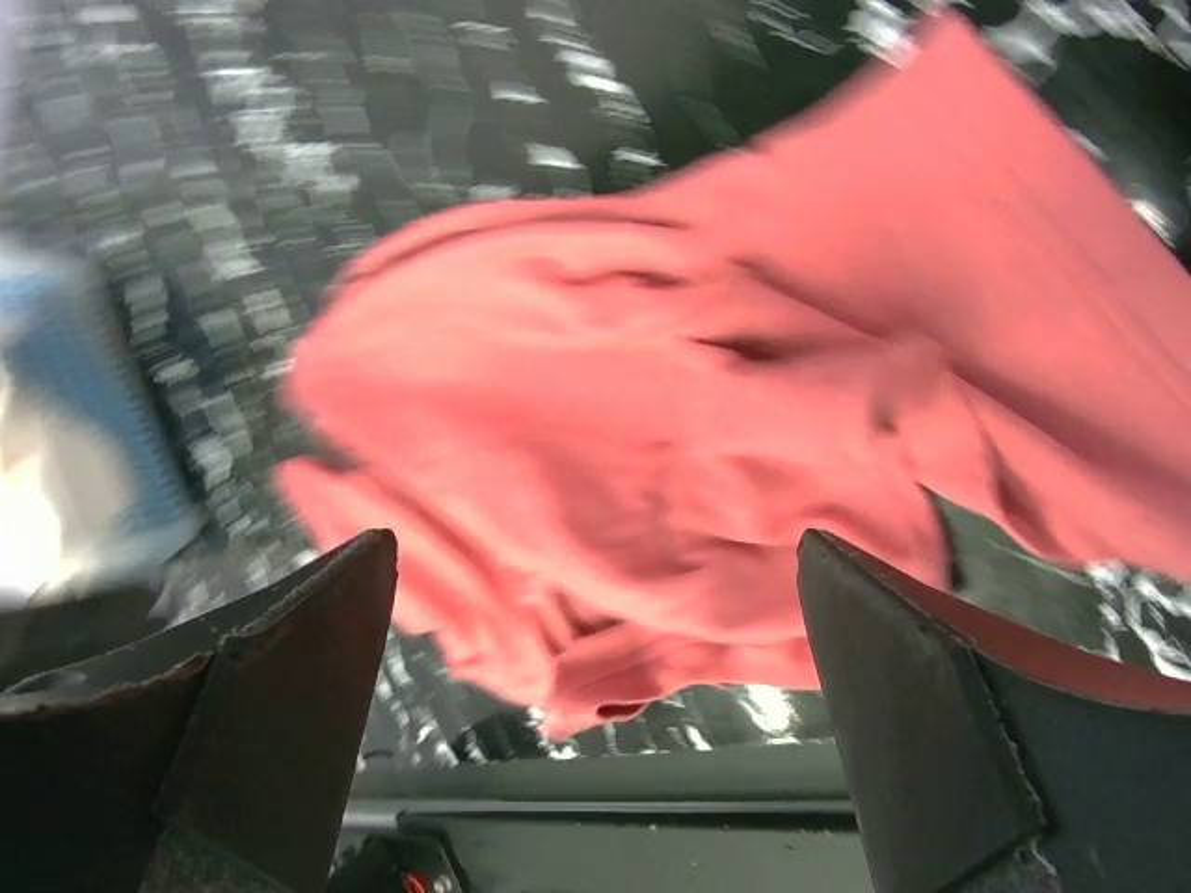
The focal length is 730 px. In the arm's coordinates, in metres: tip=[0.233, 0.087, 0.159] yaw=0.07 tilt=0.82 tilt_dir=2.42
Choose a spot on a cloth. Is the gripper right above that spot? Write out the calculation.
Cloth: at (598, 404)
Where the gripper would land: (817, 419)
Offset right in the image: about -0.111 m
Offset up in the image: about -0.017 m, after correcting for the viewing angle (in raw pixels, the point is above the landing spot)
Image right, in the arm's axes = (cos(yaw), sin(yaw)) = (cos(0.07), sin(0.07)) = (0.998, 0.070)
Image up, in the arm's axes = (-sin(yaw), cos(yaw)) = (-0.070, 0.998)
Move = offset right * image right + offset up * image up = -0.111 * (0.998, 0.070) + (-0.017) * (-0.070, 0.998) = (-0.110, -0.025) m
Target = tip + move = (0.233, 0.087) + (-0.110, -0.025) = (0.123, 0.062) m
Distance to move = sqrt((-0.110)^2 + (-0.025)^2) = 0.113 m
Lined up (within 0.02 m)? 0.113 >= 0.02, so no
